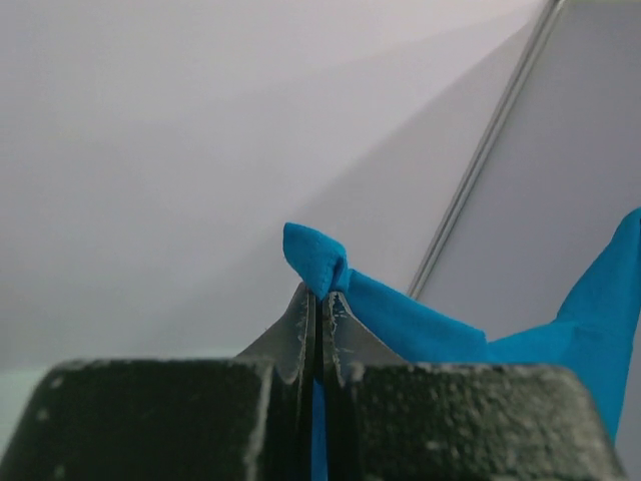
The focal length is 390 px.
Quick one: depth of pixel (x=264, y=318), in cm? The distance between the camera and pixel (x=264, y=318) comes out to 88.1 cm.
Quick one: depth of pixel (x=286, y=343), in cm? The distance between the camera and pixel (x=286, y=343) comes out to 8.6 cm.
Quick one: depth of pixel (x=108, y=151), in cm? The distance between the camera and pixel (x=108, y=151) comes out to 54.6 cm.
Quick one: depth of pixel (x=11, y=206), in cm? The distance between the camera and pixel (x=11, y=206) comes out to 52.3 cm.
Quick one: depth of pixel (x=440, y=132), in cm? The distance between the camera and pixel (x=440, y=132) comes out to 85.4 cm.
